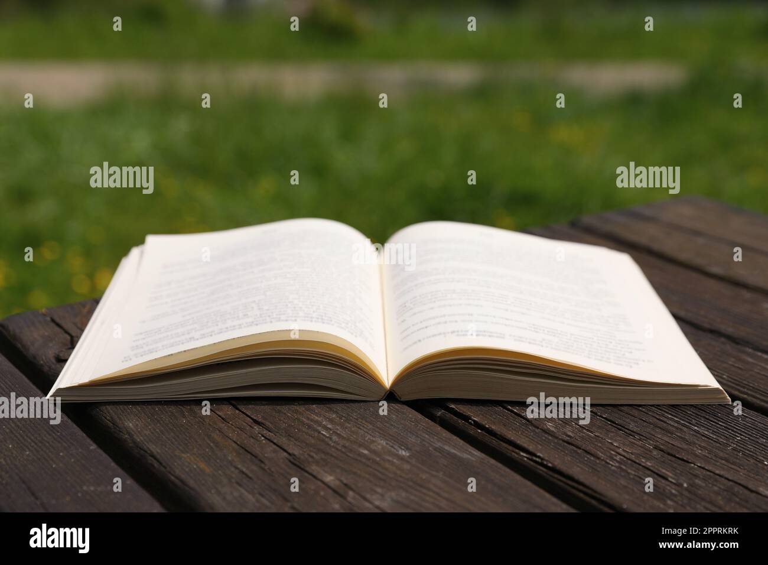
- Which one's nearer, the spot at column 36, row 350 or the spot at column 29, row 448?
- It looks like the spot at column 29, row 448 is nearer.
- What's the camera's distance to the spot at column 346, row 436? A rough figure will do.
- 0.49 m.
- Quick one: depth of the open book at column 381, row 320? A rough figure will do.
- Maybe 0.55 m.
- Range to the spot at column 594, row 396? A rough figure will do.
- I'd say 0.52 m.
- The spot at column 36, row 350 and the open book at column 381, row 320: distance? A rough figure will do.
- My estimate is 0.16 m.
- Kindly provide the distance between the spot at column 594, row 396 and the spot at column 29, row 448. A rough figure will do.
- 0.24 m
